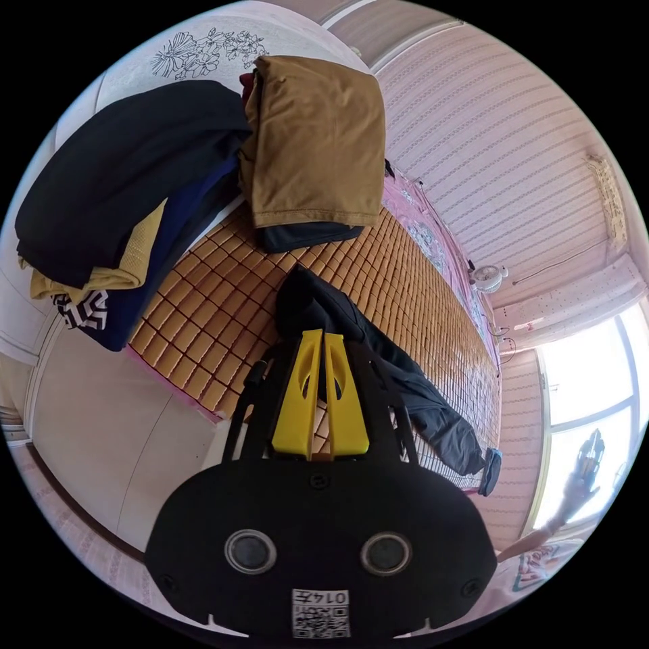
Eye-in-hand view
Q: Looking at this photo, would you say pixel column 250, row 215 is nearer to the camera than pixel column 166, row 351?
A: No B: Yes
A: A
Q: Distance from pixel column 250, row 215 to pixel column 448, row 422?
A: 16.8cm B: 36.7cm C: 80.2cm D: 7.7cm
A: C
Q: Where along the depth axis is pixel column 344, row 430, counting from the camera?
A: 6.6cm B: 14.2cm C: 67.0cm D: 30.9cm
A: A
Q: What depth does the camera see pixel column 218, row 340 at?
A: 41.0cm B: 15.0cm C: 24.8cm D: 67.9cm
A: C
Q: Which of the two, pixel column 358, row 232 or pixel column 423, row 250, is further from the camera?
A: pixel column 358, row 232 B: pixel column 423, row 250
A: B
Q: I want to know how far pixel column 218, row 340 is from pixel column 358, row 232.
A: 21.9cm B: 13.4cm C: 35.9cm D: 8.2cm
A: C
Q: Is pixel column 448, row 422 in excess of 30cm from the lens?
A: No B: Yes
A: B
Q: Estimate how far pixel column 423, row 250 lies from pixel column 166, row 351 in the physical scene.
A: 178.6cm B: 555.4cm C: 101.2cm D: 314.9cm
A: C
